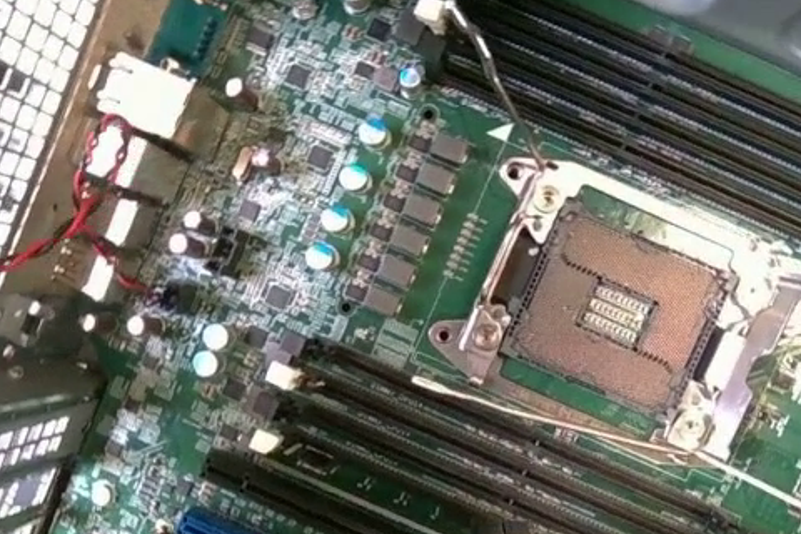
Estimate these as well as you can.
(1) I'd like to know the width of the open processor socket at pixel x=613, y=304. In cm, please. Reply in plain English.
Solution: I'd estimate 5.9 cm.
(2) Distance of the open processor socket at pixel x=613, y=304 from the lens, in cm? Reply in plain English.
Solution: Maybe 20.8 cm.
